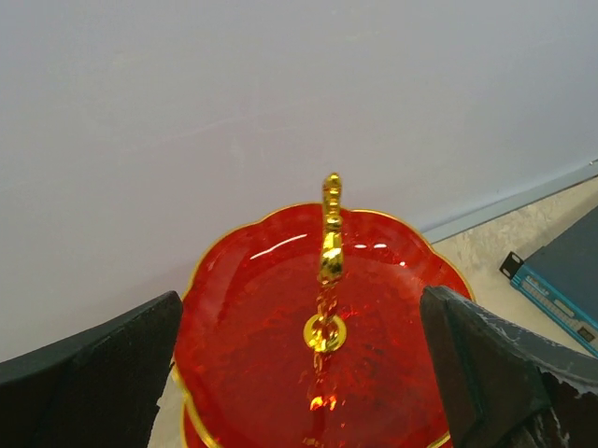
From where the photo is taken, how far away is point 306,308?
0.223 m

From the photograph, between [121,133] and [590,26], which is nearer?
[121,133]

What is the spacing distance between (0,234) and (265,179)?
0.213 m

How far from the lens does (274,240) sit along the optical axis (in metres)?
0.241

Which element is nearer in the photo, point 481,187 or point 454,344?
point 454,344

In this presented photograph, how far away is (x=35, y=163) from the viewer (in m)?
0.293

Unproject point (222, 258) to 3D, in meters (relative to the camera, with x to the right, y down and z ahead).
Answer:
(-0.043, 0.019, 0.231)

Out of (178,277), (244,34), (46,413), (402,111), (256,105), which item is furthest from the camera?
(178,277)

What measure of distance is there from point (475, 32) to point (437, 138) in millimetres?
118

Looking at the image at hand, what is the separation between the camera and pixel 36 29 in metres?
0.241

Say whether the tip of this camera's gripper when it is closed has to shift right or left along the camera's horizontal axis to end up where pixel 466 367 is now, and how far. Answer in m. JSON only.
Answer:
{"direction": "right", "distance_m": 0.041}

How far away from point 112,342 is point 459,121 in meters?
0.435

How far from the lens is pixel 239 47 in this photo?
29.2 centimetres

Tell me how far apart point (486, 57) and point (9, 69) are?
39.4 centimetres

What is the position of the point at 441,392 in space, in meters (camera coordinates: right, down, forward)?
(0.046, 0.054, 0.125)

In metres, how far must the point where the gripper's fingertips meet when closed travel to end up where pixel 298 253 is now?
0.092

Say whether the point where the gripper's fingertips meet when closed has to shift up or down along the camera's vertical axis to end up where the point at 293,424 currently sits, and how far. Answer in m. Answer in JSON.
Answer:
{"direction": "down", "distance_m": 0.066}

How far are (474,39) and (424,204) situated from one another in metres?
0.220

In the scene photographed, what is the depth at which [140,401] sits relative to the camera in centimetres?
11.6

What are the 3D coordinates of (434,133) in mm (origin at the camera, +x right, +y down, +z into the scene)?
(152, -101, 442)

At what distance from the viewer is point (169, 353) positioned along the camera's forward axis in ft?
0.451

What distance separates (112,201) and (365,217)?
8.49 inches

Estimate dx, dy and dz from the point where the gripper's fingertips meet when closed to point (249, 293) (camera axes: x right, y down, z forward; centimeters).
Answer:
(-3.0, 1.2, 7.6)

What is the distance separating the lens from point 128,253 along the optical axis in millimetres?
383

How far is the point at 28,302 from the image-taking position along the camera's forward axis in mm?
376

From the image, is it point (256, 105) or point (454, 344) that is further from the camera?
point (256, 105)

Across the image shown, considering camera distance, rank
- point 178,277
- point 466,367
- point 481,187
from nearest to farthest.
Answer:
point 466,367 < point 178,277 < point 481,187
